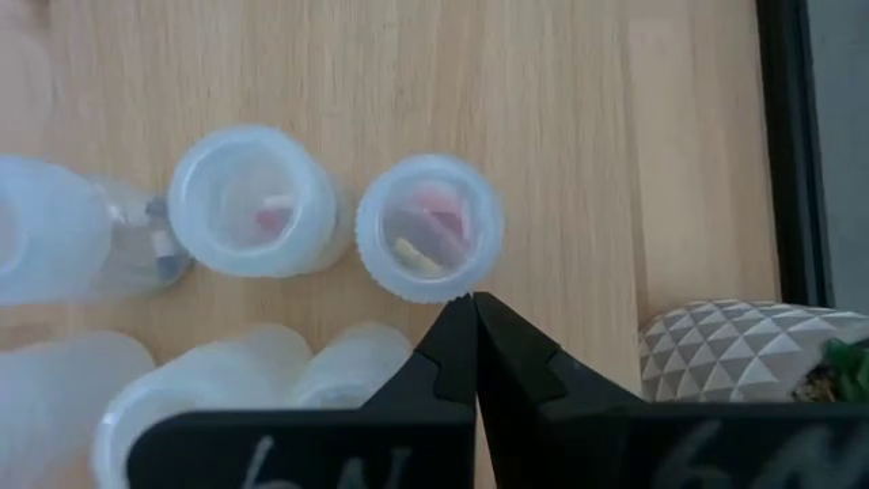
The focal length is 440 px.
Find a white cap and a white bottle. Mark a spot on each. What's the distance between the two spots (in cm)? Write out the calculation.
White cap: pixel (251, 190), depth ≈ 9.4 cm
White bottle: pixel (64, 378), depth ≈ 11.1 cm
Offset across the image ≈ 7.1 cm
Depth offset = 11.1 - 9.4 = 1.7 cm
Distance = √(offset across the image² + depth offset²) = √(7.1² + 1.7²) = 7.3 cm
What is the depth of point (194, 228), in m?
0.09
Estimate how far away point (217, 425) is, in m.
0.04
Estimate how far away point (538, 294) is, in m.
0.15
